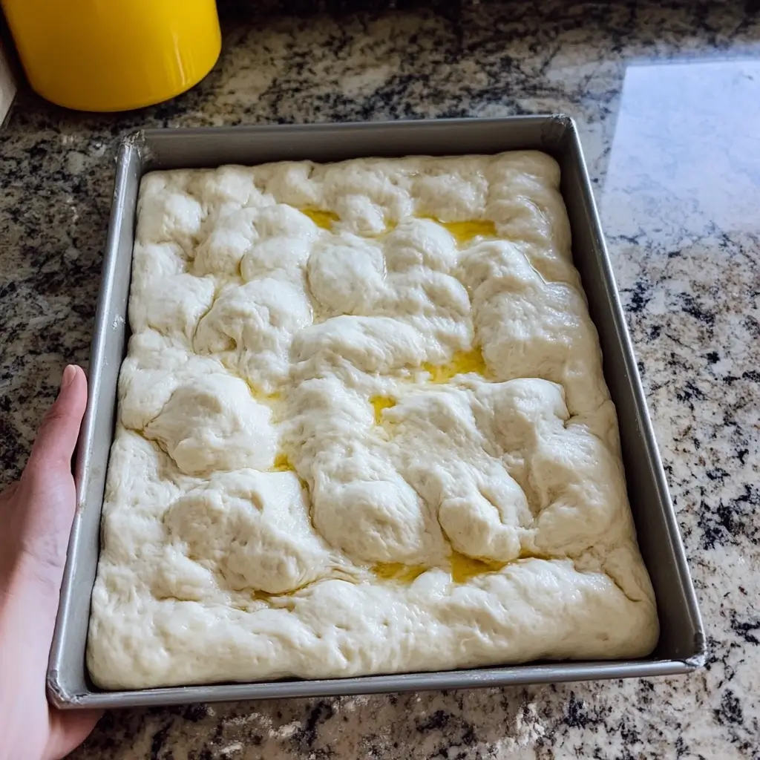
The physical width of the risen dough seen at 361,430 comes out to 22.5 cm.
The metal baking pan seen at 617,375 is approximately 25.1 cm in width.
